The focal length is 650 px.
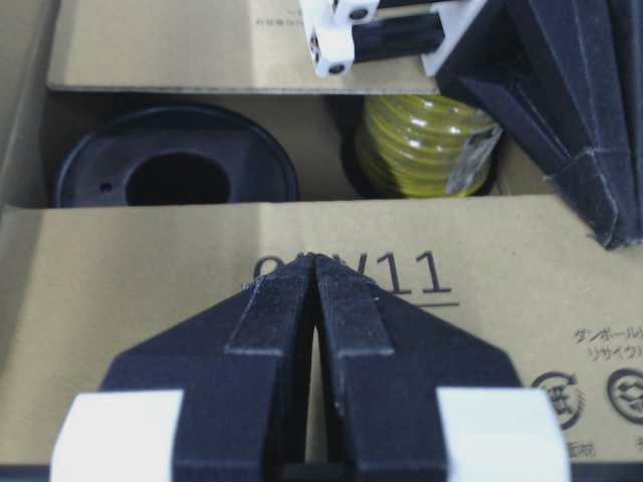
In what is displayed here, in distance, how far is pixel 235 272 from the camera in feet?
0.557

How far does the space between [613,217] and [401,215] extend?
0.183 feet

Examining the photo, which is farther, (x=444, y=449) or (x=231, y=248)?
(x=231, y=248)

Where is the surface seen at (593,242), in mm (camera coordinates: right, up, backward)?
(76, 2, -180)

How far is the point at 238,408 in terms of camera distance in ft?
0.271

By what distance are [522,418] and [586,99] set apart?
4.83 inches

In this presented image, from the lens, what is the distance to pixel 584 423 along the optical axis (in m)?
0.152

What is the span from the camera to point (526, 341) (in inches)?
6.41

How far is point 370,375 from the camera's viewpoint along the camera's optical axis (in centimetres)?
8.9

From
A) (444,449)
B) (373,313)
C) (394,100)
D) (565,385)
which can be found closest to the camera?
(444,449)

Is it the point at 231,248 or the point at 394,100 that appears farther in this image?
the point at 394,100

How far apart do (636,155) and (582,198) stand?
0.018 metres

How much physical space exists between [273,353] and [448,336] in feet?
0.091

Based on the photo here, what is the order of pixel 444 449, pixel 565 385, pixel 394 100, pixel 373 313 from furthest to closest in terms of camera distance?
pixel 394 100 → pixel 565 385 → pixel 373 313 → pixel 444 449

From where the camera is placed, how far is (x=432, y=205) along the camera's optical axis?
7.22 inches

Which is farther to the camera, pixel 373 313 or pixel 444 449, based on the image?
pixel 373 313

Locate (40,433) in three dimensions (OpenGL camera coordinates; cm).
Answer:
(-6.2, -4.1, -14.6)

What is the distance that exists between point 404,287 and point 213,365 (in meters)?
0.085

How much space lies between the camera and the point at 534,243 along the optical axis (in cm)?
17.9

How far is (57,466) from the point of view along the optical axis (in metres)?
0.075

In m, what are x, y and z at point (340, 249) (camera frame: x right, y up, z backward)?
(0.006, 0.000, -0.175)

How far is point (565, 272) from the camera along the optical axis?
0.572 feet

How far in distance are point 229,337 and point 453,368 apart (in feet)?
0.115
